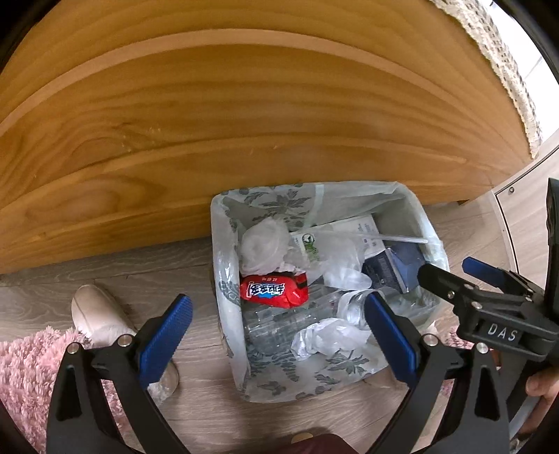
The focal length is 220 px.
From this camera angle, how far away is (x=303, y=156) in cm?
17.1

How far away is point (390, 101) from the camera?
0.12 m

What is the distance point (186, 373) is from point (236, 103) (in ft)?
1.25

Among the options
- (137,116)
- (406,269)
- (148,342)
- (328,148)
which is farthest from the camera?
(406,269)

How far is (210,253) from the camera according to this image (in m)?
0.35

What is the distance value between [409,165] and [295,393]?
277mm

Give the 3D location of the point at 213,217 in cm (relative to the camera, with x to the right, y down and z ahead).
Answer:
(-5.8, -1.7, 19.1)

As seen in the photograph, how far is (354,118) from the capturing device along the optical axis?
0.439 ft

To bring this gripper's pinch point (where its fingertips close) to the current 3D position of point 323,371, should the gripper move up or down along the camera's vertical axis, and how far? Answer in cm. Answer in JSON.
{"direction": "down", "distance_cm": 9.8}

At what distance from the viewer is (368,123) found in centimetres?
13.9

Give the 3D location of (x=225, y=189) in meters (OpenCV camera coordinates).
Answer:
(-0.049, -0.043, 0.193)

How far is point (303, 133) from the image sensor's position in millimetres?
143

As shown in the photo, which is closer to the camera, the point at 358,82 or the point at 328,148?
the point at 358,82

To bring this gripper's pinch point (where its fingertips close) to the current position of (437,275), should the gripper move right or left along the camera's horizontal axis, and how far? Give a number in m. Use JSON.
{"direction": "right", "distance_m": 0.112}

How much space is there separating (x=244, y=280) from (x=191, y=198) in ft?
0.36

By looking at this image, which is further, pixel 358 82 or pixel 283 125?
pixel 283 125

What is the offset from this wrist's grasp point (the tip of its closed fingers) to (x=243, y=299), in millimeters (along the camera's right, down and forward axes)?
(-38, 37, 105)

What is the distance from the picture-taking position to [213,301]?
0.34 metres

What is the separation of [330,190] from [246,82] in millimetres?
150

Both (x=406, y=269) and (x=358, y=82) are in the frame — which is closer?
(x=358, y=82)

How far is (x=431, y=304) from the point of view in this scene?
219 millimetres

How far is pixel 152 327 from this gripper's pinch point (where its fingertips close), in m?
0.08

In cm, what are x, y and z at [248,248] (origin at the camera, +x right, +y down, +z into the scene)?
(-3.0, 1.4, 22.3)

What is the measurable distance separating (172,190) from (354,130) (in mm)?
161

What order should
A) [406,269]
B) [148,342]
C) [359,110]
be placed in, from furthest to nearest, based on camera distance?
[406,269] → [359,110] → [148,342]

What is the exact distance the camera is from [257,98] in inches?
4.11

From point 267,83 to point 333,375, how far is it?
23.5 centimetres
